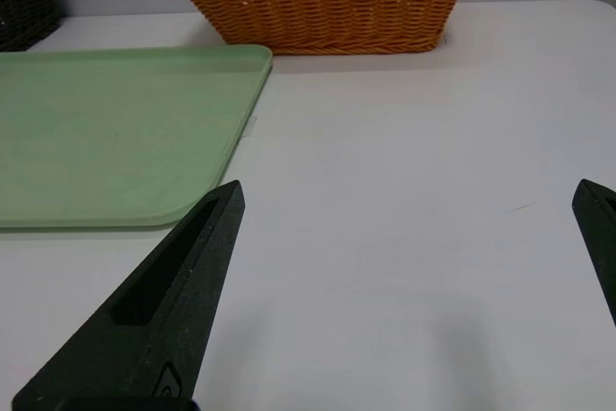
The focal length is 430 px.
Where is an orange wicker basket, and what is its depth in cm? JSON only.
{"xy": [297, 11], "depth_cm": 41.6}
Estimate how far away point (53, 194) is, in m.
0.295
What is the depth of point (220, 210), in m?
0.099
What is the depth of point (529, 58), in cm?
43.5
